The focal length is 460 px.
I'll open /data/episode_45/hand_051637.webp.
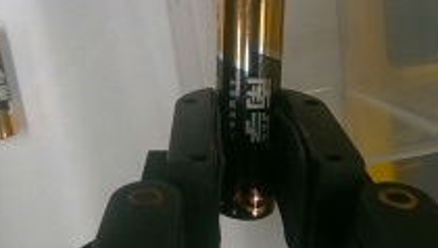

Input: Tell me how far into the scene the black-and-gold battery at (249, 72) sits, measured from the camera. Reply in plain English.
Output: About 103mm from the camera.
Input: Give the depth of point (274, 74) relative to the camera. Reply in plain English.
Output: The depth is 106mm.
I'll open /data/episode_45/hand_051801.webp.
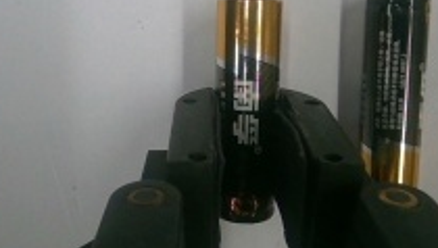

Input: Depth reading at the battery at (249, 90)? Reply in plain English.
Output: About 88mm.
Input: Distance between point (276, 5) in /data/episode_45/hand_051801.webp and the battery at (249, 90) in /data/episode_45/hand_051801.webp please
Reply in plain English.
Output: roughly 17mm
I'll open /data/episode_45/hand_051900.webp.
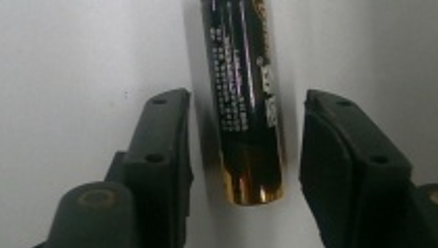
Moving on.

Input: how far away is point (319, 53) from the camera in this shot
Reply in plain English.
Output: Looks like 112mm.
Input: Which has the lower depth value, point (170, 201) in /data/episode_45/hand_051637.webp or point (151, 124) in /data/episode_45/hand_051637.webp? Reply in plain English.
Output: The nearer one is point (170, 201) in /data/episode_45/hand_051637.webp.
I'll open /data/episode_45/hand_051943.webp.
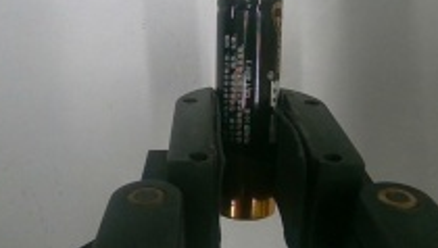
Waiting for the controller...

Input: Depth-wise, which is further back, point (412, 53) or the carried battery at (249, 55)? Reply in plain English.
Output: Point (412, 53) is the farther one.
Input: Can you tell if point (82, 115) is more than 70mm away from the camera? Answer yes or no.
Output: yes
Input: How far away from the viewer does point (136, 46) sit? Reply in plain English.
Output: I'd estimate 135mm.
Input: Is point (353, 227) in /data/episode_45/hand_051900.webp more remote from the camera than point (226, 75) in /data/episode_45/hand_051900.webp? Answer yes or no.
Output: no
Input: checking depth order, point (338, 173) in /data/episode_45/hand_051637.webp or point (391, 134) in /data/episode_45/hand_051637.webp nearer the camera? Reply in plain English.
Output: The nearer one is point (338, 173) in /data/episode_45/hand_051637.webp.
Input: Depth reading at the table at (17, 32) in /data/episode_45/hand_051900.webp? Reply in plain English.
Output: I'd say 105mm.
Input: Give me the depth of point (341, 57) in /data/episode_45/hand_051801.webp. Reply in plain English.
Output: About 116mm.
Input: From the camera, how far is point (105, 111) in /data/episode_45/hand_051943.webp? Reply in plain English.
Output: It's about 139mm away.
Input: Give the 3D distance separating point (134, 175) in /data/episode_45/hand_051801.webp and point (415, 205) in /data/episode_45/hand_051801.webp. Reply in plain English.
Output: Roughly 72mm in a straight line.
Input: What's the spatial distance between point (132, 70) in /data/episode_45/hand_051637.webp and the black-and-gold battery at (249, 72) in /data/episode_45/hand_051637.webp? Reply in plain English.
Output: I'd say 127mm.
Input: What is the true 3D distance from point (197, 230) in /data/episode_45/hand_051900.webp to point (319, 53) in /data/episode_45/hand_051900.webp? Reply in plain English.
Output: That's roughly 55mm.
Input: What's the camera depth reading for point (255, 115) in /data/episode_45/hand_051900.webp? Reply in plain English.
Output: 98mm, roughly.
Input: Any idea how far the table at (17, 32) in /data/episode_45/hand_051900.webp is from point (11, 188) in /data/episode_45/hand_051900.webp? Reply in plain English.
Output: 39mm or so.
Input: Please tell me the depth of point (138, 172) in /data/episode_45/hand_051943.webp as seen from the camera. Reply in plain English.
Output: 143mm from the camera.
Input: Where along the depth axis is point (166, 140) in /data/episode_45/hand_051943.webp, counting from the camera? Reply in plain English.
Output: Around 142mm.
